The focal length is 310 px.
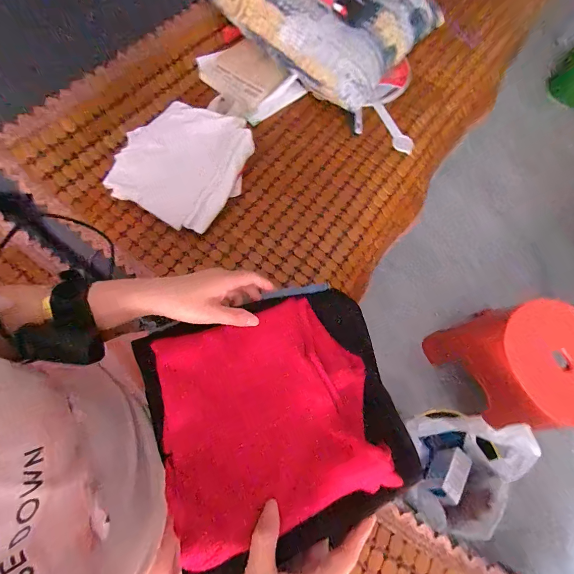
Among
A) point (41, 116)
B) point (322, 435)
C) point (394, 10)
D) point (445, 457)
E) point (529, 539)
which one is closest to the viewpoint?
point (322, 435)

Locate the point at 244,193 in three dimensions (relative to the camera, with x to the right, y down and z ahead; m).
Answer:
(-0.080, -0.175, 0.579)

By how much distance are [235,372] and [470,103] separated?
0.783m

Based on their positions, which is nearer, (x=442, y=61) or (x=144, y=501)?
(x=144, y=501)

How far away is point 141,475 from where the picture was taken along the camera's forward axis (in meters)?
0.342

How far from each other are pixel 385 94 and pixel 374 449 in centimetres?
68.8

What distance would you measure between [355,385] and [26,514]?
279mm

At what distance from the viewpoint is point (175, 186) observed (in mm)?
534

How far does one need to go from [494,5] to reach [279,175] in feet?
2.381

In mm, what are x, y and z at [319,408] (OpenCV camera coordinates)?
(34, 127, 325)

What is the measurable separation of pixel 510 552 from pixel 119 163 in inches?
57.01

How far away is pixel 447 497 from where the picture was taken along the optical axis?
61.2 cm

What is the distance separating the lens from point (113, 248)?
1.816 feet

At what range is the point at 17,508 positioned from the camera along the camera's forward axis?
0.193 metres

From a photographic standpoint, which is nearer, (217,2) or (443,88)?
(217,2)

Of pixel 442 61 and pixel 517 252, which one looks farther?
pixel 517 252

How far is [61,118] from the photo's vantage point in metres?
0.500

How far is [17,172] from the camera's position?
522 millimetres

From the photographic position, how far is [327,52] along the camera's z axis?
1.887 ft

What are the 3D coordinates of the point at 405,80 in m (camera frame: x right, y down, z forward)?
(0.261, -0.456, 0.683)

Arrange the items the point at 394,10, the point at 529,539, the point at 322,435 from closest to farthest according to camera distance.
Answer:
the point at 322,435, the point at 394,10, the point at 529,539

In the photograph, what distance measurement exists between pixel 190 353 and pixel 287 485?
0.160 m

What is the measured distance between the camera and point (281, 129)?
0.639 metres
